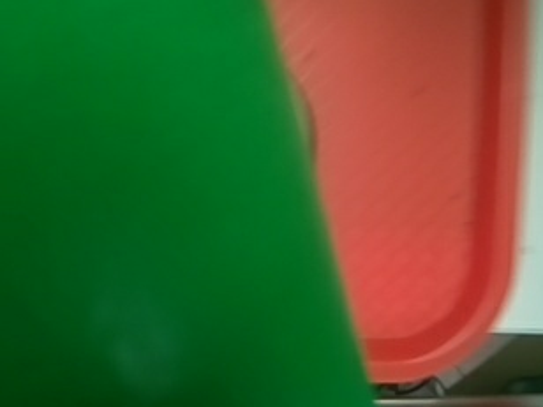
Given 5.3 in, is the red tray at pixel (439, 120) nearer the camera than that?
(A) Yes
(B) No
(B) No
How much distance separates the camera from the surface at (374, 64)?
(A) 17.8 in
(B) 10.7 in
(B) 10.7 in
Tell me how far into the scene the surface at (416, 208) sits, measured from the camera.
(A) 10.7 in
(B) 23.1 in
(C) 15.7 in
(A) 10.7 in
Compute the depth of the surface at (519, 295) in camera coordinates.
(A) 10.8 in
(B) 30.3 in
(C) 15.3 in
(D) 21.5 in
(A) 10.8 in
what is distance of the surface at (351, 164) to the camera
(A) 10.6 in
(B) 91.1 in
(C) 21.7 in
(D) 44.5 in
(A) 10.6 in
